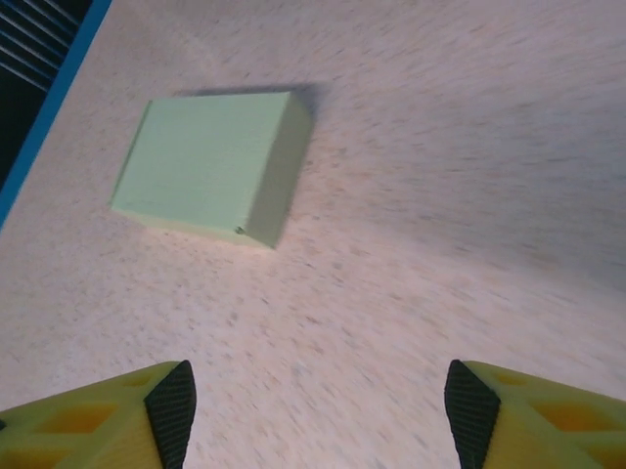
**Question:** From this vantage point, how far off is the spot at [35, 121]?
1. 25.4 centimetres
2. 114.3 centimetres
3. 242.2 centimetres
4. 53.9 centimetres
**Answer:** 4.

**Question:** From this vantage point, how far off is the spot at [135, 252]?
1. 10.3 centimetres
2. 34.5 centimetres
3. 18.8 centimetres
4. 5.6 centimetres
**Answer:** 2.

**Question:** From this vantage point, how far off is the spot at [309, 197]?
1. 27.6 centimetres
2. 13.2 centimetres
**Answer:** 1.

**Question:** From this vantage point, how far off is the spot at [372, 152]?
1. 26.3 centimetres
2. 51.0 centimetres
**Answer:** 1.

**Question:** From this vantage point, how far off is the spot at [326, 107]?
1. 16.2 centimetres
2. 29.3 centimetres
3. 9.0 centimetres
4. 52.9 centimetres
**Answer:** 2.

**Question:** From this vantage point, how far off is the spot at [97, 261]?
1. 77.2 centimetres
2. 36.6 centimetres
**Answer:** 2.

